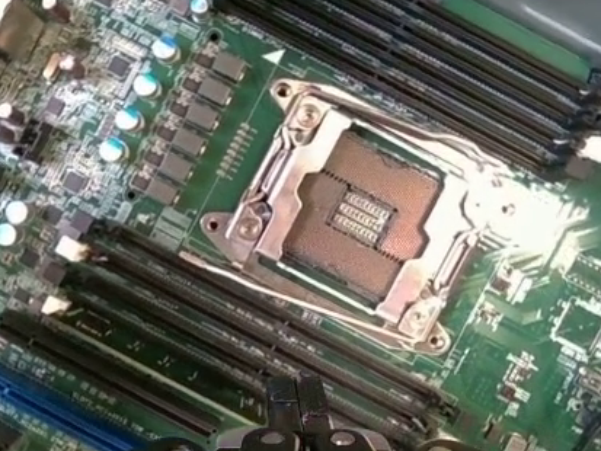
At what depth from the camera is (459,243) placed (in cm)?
21.3

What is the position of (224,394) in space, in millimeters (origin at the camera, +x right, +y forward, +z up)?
(-28, 206, -62)

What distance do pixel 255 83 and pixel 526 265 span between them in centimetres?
12.0

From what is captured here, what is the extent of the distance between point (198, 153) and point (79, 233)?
0.052m

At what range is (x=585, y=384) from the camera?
0.703ft

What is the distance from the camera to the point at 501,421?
0.218 m

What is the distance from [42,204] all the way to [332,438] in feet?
0.480

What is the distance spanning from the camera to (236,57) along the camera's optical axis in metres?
0.207

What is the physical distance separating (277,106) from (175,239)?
0.202 feet

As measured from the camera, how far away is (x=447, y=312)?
0.216 metres

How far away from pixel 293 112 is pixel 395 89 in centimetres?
3.8

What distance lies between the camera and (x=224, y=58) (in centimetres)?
20.3

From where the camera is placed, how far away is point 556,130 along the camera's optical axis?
0.707 ft

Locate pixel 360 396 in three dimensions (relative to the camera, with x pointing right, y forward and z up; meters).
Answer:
(0.021, 0.209, -0.062)

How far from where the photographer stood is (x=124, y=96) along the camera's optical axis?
208mm

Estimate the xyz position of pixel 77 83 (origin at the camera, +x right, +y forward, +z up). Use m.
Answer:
(-0.083, 0.207, 0.053)

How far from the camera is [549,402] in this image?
218 millimetres

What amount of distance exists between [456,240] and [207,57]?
11.3 cm
